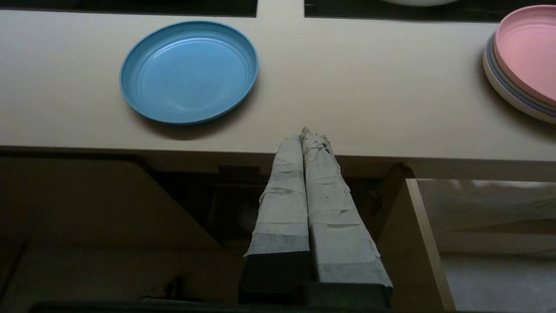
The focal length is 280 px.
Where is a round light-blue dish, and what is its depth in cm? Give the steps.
Location: (188, 72)
Endpoints: (120, 73), (258, 73)
Apparent size = 258 - 120 = 138 px
True size ~ 19.9 cm
Distance = focal length * true size / apparent size = 280 * 19.9 / 138 = 40.4 cm
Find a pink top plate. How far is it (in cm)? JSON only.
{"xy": [525, 56], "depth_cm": 42.9}
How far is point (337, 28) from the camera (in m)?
0.484
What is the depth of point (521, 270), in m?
1.213
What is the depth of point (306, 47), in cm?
46.3
